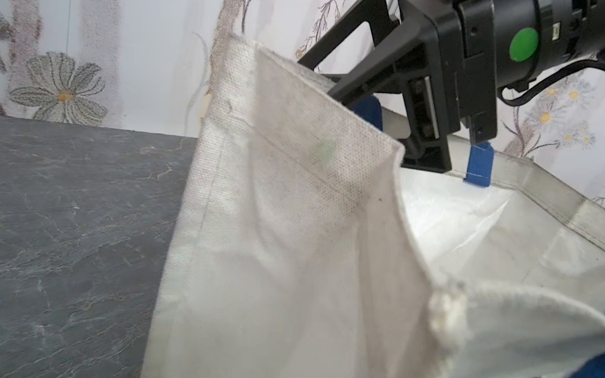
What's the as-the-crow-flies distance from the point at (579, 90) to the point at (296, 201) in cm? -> 64.8
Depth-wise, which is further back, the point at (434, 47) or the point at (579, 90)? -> point at (579, 90)
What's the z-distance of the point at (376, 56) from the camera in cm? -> 15.1
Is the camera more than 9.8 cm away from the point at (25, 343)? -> yes
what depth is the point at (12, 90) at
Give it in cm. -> 45.6
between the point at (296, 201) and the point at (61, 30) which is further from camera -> point at (61, 30)
